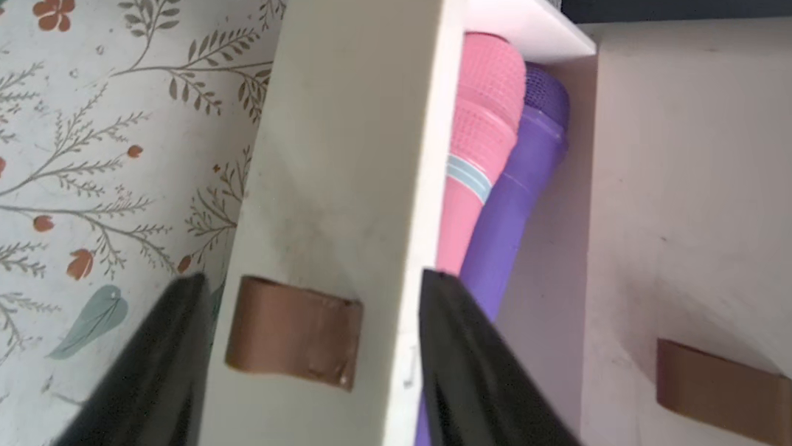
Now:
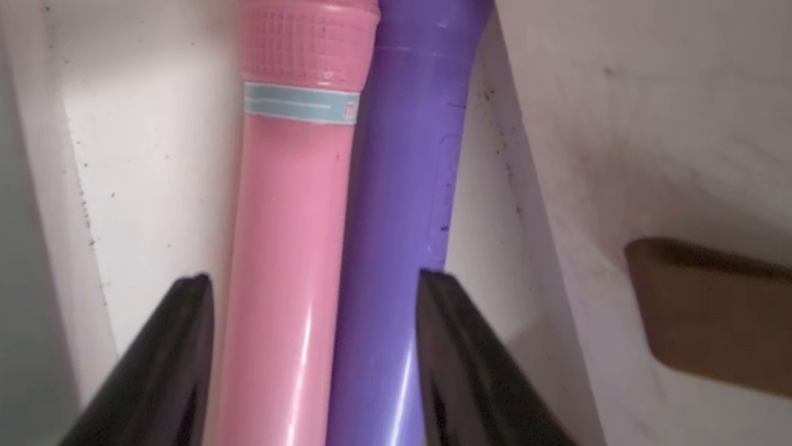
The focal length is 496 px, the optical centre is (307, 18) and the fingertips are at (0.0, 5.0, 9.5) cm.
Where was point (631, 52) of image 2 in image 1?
[683, 232]
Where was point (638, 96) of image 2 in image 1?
[679, 257]
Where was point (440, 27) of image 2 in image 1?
[531, 172]
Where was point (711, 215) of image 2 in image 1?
[706, 332]
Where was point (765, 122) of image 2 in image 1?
[752, 289]
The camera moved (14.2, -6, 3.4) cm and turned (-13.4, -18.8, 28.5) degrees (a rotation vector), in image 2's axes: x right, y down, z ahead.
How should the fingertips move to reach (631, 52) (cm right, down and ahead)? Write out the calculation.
In image 1: (683, 232)
Lens distortion: small
Without the rotation = (683, 232) rotated by (13.4, 18.8, -28.5) degrees = (1075, -159)
Parallax in x = 1075 - 631 = 444 px
Pixels from centre = 1075 - 307 = 768 px
Depth = (focal length · move right - pixels from centre · move ahead) / parallax = (496 · 14.2 - 768 · 3.4) / 444 = (7043.2 - 2611.2) / 444 = 4432 / 444 = 10.0 cm
Right of the camera = (x - centre x) · depth / focal length = (631 - 307) · 10.0 / 496 = 6.5 cm
Down from the camera = (y - centre y) · depth / focal length = (52 - 18) · 10.0 / 496 = 0.7 cm
From the fingertips = (right, down, depth) - fingertips = (6.5, 0.7, 10.0) - (0.0, 5.0, 9.5) = (6.5, -4.3, 0.5) cm
Would closing now pinch that exact spot? no
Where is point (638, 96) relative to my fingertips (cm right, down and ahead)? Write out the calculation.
In image 1: (679, 257)
Lens distortion: small
Without the rotation = (679, 257) rotated by (13.4, 18.8, -28.5) degrees = (1077, -124)
Parallax in x = 1077 - 638 = 439 px
Pixels from centre = 1077 - 307 = 770 px
Depth = (focal length · move right - pixels from centre · move ahead) / parallax = (496 · 14.2 - 770 · 3.4) / 439 = (7043.2 - 2618) / 439 = 4425.2 / 439 = 10.1 cm
Right of the camera = (x - centre x) · depth / focal length = (638 - 307) · 10.1 / 496 = 6.7 cm
Down from the camera = (y - centre y) · depth / focal length = (96 - 18) · 10.1 / 496 = 1.6 cm
From the fingertips = (right, down, depth) - fingertips = (6.7, 1.6, 10.1) - (0.0, 5.0, 9.5) = (6.7, -3.4, 0.6) cm
Would closing now pinch that exact spot? no
